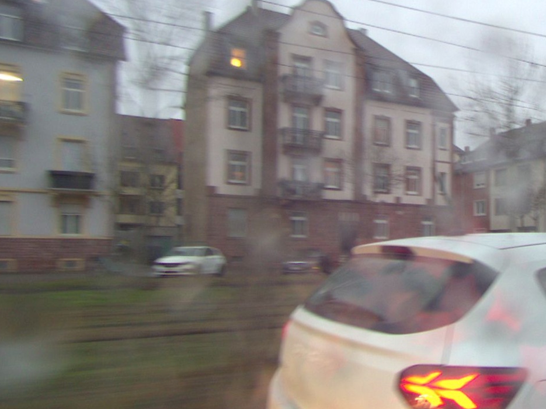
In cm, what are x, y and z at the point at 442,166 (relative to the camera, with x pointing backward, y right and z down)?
(-4400, 1336, -292)

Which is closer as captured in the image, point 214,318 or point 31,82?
point 214,318

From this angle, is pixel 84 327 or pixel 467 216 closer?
pixel 84 327

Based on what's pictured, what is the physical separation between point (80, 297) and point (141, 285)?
2023mm

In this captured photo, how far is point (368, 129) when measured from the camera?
138 feet

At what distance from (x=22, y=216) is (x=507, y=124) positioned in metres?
26.5

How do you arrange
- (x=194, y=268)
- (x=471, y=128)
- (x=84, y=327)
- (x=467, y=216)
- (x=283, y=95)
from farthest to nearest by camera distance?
(x=467, y=216)
(x=194, y=268)
(x=471, y=128)
(x=84, y=327)
(x=283, y=95)

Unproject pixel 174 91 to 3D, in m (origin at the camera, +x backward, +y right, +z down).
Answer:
(-16.13, -2.47, -2.84)

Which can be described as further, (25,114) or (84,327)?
(25,114)

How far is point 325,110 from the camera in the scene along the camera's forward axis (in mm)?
40042

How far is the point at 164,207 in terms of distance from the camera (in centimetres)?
7545

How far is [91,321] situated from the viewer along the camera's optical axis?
9.79 m

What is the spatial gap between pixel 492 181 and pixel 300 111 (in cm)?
3031

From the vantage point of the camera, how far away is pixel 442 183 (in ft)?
145

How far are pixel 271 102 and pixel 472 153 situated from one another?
6474 centimetres

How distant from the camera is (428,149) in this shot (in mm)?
43647

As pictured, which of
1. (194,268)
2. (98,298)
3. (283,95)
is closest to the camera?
(283,95)

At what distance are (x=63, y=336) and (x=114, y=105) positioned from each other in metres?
29.8

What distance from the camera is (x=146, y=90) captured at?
53.0ft

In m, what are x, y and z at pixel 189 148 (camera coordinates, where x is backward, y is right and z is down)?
(-43.22, -5.68, -3.79)

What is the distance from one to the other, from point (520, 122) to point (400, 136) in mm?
22686

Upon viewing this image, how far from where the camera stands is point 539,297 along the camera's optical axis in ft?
6.92

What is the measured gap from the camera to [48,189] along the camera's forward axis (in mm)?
35041
